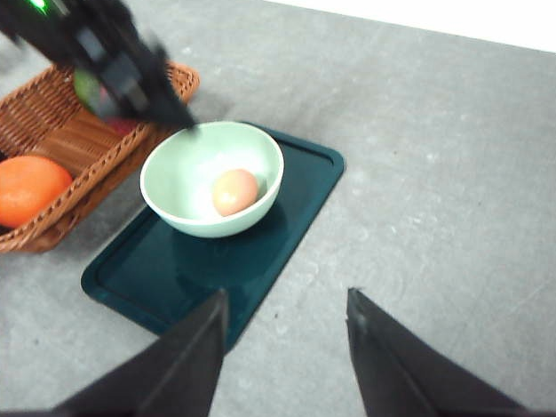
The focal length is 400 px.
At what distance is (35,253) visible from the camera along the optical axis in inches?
15.90

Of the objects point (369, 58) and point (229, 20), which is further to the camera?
point (229, 20)

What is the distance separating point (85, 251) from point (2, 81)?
377 mm

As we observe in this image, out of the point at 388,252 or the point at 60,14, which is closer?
the point at 60,14

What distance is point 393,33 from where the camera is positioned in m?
0.628

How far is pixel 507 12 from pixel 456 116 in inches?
8.27

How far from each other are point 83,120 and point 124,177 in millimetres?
124

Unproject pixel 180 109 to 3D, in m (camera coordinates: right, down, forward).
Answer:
(-0.077, -0.078, 0.319)

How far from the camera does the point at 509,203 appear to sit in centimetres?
40.6

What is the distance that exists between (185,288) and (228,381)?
0.300ft

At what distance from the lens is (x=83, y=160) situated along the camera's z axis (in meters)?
0.473

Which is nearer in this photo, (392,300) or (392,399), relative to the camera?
(392,399)

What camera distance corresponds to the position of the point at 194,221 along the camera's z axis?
0.336 meters

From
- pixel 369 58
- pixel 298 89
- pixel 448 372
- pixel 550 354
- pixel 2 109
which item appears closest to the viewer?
pixel 448 372

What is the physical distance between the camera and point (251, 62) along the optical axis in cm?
59.8

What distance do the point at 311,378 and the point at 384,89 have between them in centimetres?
38.7

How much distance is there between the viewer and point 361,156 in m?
0.462

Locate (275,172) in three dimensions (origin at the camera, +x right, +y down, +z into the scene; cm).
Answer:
(-0.2, -3.5, 38.3)

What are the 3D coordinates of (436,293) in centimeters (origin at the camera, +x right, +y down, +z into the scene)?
(13.8, 7.4, 35.0)

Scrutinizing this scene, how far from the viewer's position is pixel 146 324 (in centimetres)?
34.1

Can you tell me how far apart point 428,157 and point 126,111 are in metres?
0.322

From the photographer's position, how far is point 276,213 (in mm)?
412

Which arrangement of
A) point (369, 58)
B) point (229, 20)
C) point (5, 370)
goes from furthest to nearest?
1. point (229, 20)
2. point (369, 58)
3. point (5, 370)
